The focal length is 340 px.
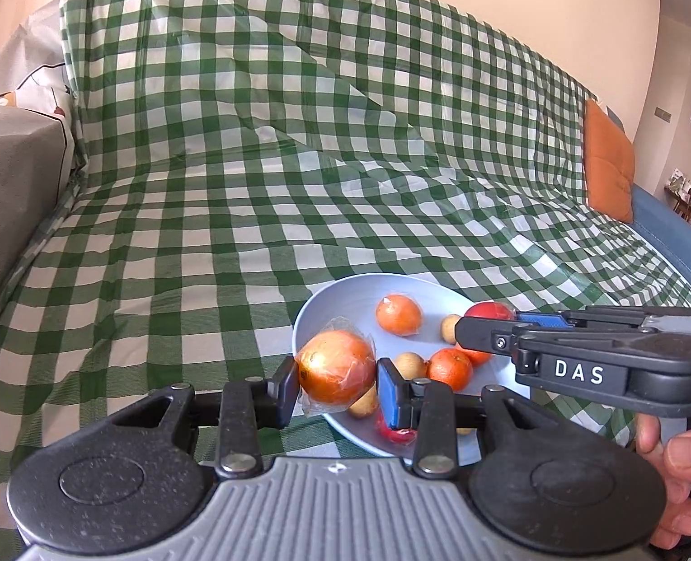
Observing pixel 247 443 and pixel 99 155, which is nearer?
pixel 247 443

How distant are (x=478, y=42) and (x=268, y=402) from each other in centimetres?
88.8

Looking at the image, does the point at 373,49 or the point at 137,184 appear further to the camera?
the point at 373,49

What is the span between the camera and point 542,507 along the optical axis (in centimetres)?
4.2

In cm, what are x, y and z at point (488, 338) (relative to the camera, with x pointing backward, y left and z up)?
(-16.6, -7.6, -3.0)

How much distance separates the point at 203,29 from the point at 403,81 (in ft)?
1.34

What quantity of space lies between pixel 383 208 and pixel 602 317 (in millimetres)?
401

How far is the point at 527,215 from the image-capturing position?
1.879 ft

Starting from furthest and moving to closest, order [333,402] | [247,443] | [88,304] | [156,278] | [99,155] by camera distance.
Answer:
[99,155] → [156,278] → [88,304] → [333,402] → [247,443]

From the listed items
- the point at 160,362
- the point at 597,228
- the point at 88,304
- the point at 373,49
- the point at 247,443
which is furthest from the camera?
the point at 597,228

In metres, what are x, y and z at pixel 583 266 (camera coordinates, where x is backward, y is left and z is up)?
(-0.528, -0.458, 0.028)

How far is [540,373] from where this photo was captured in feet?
0.38

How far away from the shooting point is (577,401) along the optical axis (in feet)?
0.87

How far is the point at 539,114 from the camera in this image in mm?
758

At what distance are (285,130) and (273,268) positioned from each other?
30.5 cm

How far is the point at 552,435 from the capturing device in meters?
0.06

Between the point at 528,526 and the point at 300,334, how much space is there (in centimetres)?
21.8

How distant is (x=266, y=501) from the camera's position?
49mm

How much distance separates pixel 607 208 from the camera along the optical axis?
0.94 metres

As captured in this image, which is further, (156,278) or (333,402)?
(156,278)

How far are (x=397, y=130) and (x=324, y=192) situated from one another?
0.23m

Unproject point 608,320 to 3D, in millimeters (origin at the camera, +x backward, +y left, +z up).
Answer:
(-154, -156, -23)

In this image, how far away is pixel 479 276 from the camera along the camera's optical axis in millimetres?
423
